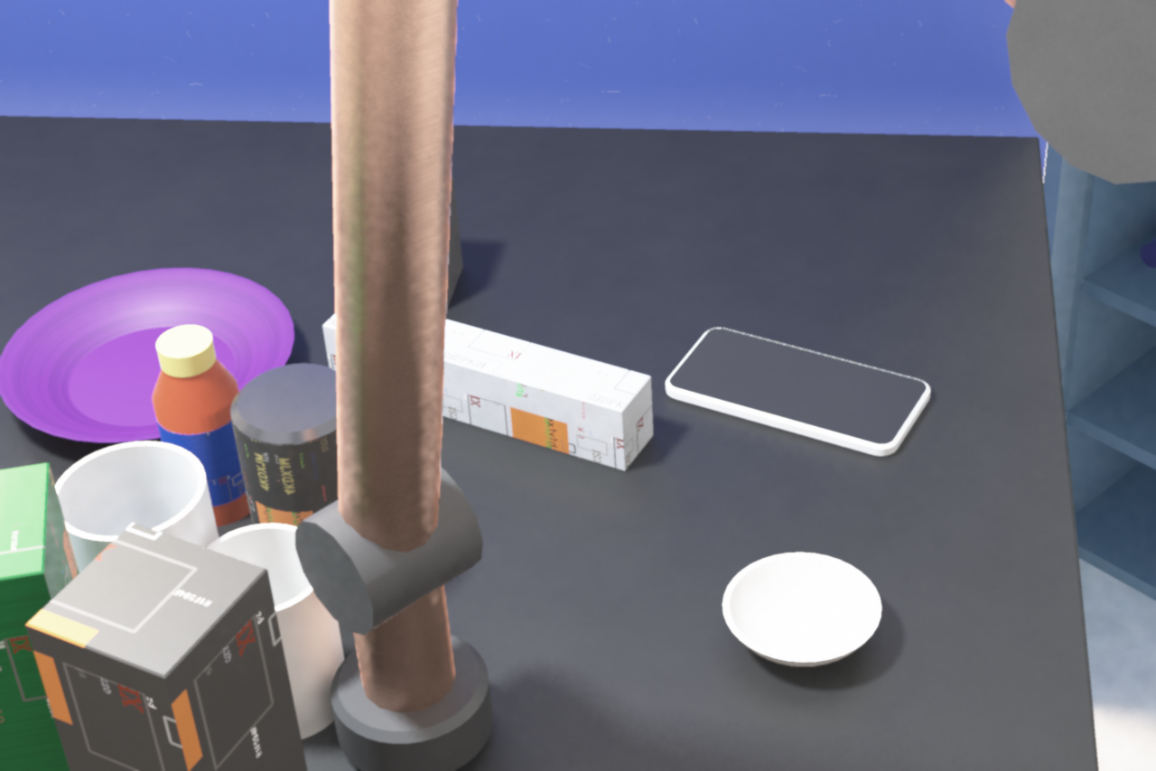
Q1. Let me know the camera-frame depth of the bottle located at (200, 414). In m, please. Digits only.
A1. 1.081

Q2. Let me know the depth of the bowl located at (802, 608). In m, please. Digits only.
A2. 1.043

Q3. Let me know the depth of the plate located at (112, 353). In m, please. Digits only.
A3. 1.261

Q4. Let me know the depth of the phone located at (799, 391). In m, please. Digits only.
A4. 1.185

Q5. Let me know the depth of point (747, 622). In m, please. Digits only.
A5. 1.032

